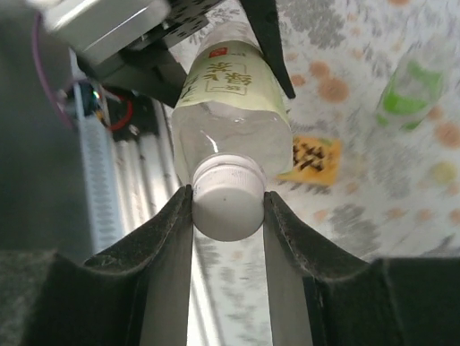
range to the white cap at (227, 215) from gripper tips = 0.039m.
